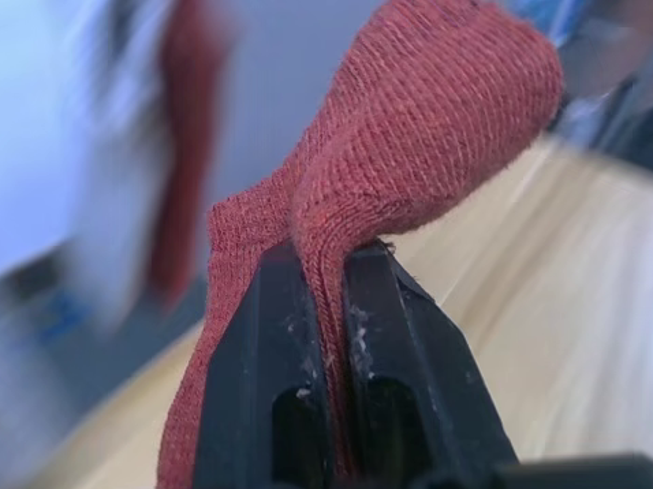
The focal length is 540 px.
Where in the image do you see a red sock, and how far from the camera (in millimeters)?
(392, 129), 85 millimeters

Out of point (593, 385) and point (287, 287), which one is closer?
point (287, 287)

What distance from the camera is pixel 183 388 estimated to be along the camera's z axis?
0.11 m

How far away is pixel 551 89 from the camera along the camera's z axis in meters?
0.09

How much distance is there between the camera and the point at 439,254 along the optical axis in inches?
14.98

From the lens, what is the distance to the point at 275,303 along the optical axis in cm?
7.4

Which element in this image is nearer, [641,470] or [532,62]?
[641,470]

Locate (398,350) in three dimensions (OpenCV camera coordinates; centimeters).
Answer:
(0.9, 1.3, 6.8)

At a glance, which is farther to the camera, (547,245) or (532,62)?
(547,245)

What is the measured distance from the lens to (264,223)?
11.6 cm

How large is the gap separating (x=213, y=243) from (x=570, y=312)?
0.31 m

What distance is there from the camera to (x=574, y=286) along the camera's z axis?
0.39 metres

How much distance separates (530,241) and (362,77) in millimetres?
350

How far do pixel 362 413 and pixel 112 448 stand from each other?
0.21m

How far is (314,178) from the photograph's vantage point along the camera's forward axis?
9.1cm

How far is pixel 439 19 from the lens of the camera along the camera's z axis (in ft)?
0.30

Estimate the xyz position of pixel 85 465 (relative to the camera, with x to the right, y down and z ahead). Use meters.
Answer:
(-0.106, 0.097, 0.232)

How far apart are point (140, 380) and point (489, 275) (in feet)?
0.77
